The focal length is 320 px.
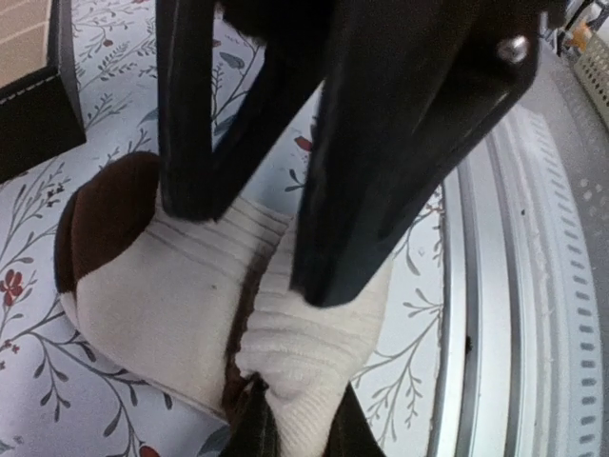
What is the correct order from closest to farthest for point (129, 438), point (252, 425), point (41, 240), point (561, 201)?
point (252, 425) < point (129, 438) < point (41, 240) < point (561, 201)

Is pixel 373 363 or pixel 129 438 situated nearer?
pixel 129 438

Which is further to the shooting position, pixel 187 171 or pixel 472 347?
pixel 472 347

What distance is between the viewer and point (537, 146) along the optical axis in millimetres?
209

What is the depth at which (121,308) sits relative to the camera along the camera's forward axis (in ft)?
0.321

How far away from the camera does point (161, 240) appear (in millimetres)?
114

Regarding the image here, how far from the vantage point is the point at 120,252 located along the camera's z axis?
0.105 m

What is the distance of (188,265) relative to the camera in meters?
0.113

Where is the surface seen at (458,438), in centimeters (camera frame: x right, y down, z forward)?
(6.5, 8.9, 10.4)

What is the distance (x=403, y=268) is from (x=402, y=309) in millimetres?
19

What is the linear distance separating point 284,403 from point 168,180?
0.060 meters

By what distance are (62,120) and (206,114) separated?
99 millimetres

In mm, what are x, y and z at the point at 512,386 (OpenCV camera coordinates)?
(99, 76, 117)

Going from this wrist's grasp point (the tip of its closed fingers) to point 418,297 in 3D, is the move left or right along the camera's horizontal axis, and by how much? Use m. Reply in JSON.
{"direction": "right", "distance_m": 0.050}

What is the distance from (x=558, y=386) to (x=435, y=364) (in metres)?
0.083

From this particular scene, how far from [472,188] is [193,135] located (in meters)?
0.157

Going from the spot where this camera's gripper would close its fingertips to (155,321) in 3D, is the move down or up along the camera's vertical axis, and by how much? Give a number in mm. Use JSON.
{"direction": "up", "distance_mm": 18}

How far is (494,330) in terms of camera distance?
0.425 feet

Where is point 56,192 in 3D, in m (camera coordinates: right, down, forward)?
(-0.115, -0.015, 0.122)

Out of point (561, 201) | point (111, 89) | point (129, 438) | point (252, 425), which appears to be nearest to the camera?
point (252, 425)

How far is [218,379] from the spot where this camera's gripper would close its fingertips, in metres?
0.028

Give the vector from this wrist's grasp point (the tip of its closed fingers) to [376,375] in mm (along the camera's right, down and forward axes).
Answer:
(28, 6, 19)

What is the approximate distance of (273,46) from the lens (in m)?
0.091

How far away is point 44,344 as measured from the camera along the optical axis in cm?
9.2

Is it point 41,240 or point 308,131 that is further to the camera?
point 308,131

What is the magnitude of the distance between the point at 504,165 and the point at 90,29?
0.323 metres

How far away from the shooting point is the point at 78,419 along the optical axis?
0.083 meters
